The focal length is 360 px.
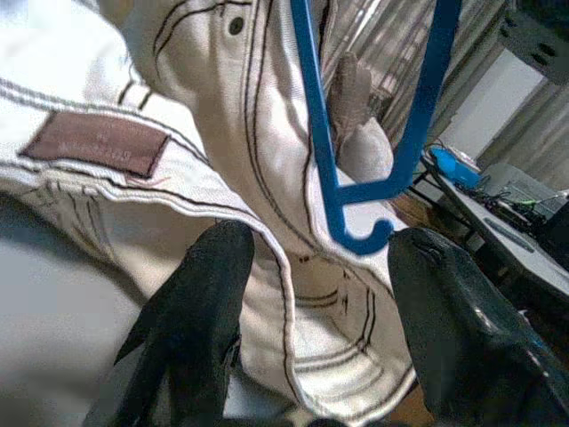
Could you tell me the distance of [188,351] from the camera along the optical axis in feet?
0.204

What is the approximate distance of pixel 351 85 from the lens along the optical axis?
39.64 inches

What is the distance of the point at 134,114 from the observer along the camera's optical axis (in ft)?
0.480

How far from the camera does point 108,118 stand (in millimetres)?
140

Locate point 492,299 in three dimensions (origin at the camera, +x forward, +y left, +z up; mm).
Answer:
(61, -35, -15)

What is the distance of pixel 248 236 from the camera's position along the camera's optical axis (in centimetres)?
9.5

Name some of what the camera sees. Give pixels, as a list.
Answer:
- hanger [362, 245]

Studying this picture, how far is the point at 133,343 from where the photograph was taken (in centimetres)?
6.2

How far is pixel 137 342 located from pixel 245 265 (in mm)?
35

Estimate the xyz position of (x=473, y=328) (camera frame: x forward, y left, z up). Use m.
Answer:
(0.062, -0.032, -0.020)

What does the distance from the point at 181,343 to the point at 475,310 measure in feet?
0.169

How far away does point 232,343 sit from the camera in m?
0.076

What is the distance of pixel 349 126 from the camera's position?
1031 millimetres

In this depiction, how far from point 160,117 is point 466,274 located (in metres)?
0.130
